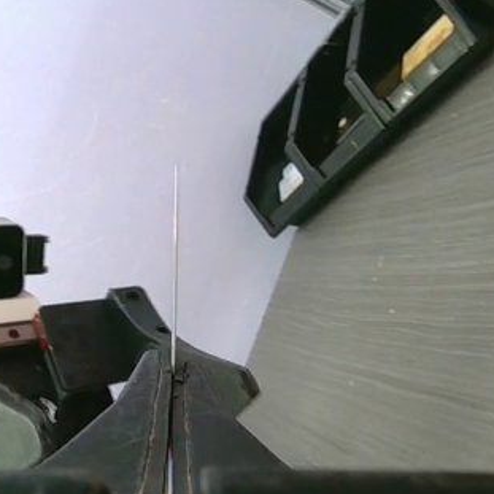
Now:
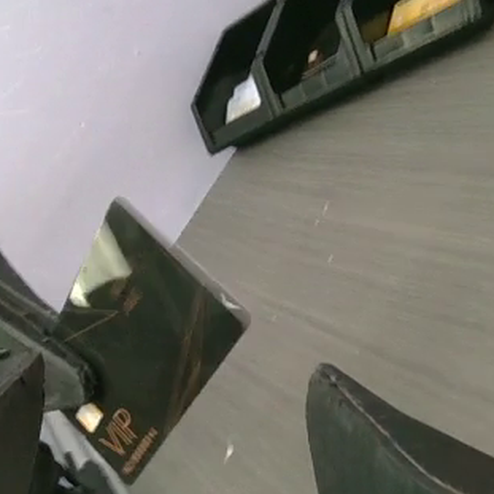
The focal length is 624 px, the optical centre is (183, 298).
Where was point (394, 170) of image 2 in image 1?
[434, 210]
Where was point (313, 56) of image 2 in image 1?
[343, 122]
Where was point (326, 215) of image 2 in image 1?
[381, 269]
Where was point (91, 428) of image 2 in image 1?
moved
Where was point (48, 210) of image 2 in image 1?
hidden
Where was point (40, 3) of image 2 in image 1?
[91, 147]
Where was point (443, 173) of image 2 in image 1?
[478, 201]
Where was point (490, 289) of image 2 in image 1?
out of view
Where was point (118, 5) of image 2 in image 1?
[159, 129]
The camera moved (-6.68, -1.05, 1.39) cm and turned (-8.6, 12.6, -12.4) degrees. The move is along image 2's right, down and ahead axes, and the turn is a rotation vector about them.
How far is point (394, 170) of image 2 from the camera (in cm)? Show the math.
Same point in image 1: (434, 210)
Lens distortion: small
With the camera's turn undone = (434, 210) rotated by (8.6, -12.6, 12.4) degrees = (313, 161)
Disparity in x = 313 - 394 = -81 px
Pixels from centre = 313 - 183 = 130 px
Depth = (focal length · move right - pixels from centre · move ahead) / disparity = (624 · (-6.68) - 130 · 1.39) / (-81) = (-4168.32 - 180.7) / (-81) = -4349.02 / (-81) = 53.7 cm
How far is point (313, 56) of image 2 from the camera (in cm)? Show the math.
Same point in image 1: (343, 122)
Lens distortion: small
With the camera's turn undone = (343, 122) rotated by (8.6, -12.6, 12.4) degrees = (252, 50)
Disparity in x = 252 - 313 = -61 px
Pixels from centre = 252 - 183 = 69 px
Depth = (focal length · move right - pixels from centre · move ahead) / disparity = (624 · (-6.68) - 69 · 1.39) / (-61) = (-4168.32 - 95.91) / (-61) = -4264.23 / (-61) = 69.9 cm
